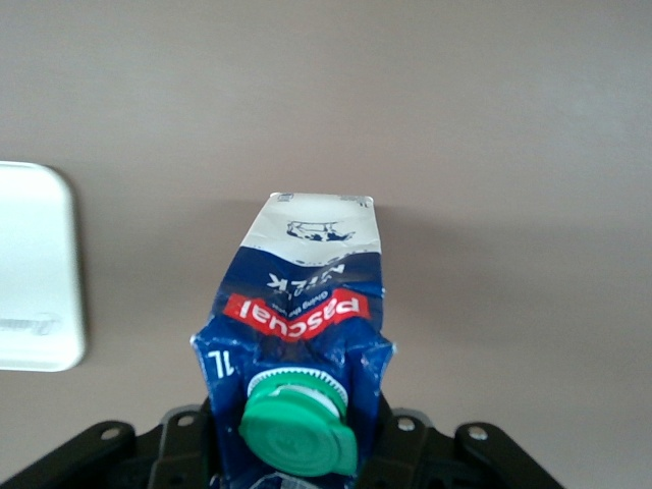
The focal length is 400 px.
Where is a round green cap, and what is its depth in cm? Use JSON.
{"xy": [292, 427], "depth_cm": 10.8}
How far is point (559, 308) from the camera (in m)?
0.412
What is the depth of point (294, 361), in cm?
11.5
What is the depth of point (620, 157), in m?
0.376
